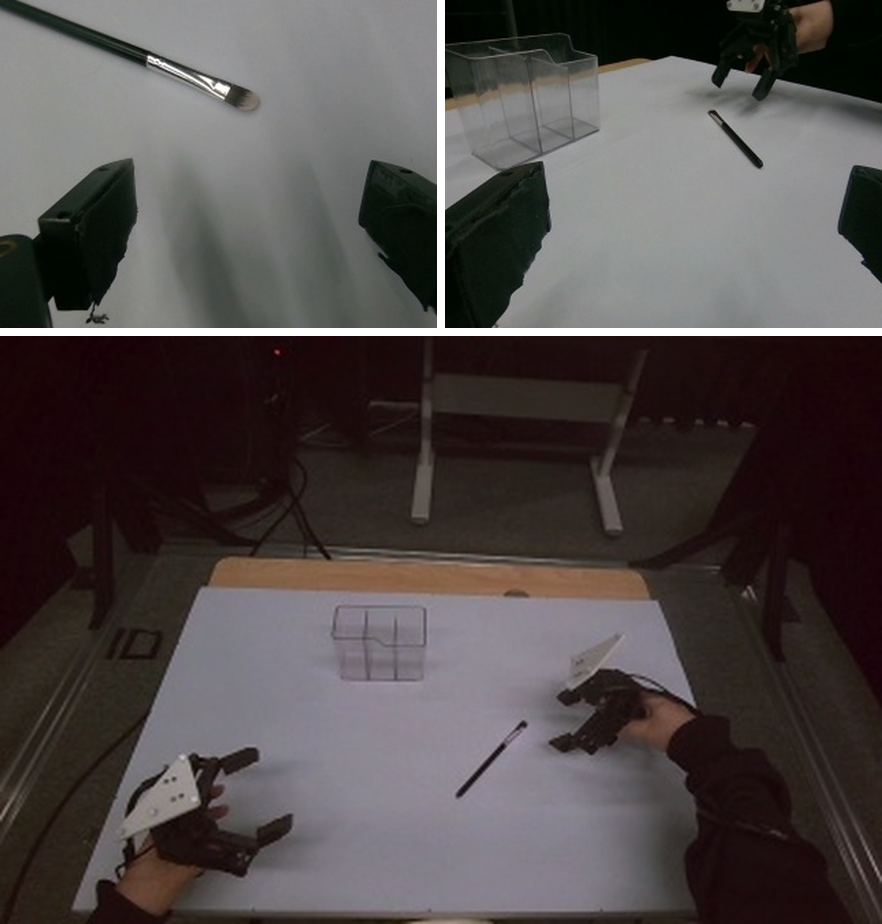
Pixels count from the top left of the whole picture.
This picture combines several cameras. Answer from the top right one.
distance camera the point at column 519, row 89 25.7 cm.
Estimate how far from the lens the point at column 488, row 313 is. It's roughly 6.4 cm from the lens.
Which is closest to the camera between the white table at pixel column 664, row 226 and the point at column 724, row 85? The white table at pixel column 664, row 226 is the nearer one.
I want the one farther from the camera, the point at column 716, row 287 or the point at column 650, row 201. The point at column 650, row 201 sits farther back.
Where along the depth axis is the point at column 685, row 138, counting from the camera? The depth is 35.8 cm.
Estimate the true distance between the white table at pixel column 664, row 226 and the point at column 716, row 287. Roughly 6.2 cm.
Estimate the distance between the camera and the point at column 871, row 89. Maybe 55.5 cm.
